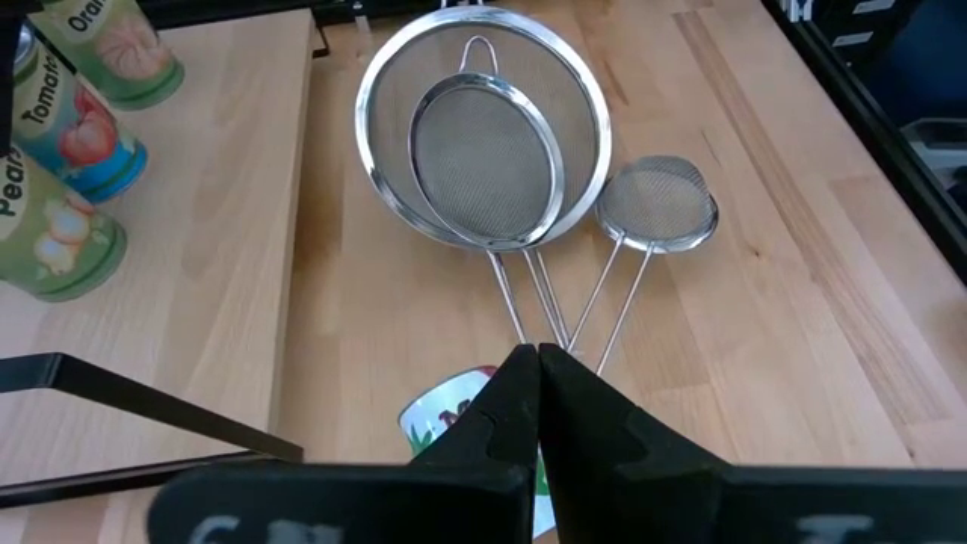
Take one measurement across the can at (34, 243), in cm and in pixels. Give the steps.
Actual span ≈ 6.1 cm
Opposite edges: (7, 280), (74, 192)
Span in pixels = √((74 - 7)² + (280 - 192)²) = 111 px
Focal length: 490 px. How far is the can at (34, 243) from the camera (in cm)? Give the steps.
Distance from the camera = focal length · actual span / span in pixels = 490 · 6.1 / 111 = 26.9 cm
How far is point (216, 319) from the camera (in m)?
0.300
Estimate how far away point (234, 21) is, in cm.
45.4
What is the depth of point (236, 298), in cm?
30.6
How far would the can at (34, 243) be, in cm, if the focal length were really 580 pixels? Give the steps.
Distance from the camera = focal length · actual span / span in pixels = 580 · 6.1 / 111 = 31.9 cm
